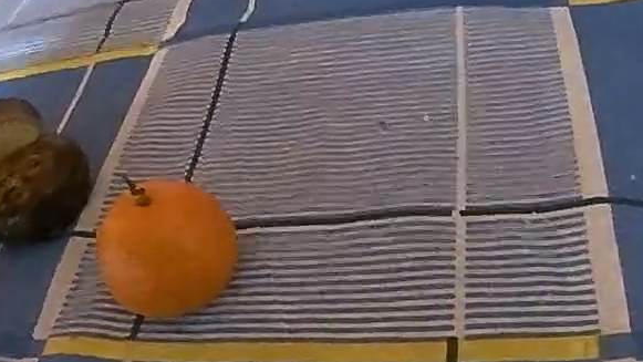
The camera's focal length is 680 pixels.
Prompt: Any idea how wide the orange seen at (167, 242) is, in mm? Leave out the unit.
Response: 40

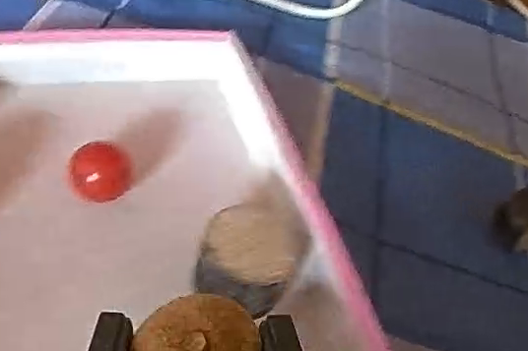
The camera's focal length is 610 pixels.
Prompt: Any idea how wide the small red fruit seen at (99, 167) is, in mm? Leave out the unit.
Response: 25

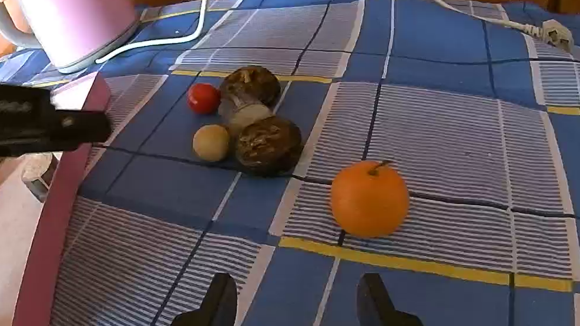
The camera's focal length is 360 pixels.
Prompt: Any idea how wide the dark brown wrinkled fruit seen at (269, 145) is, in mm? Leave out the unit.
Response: 42

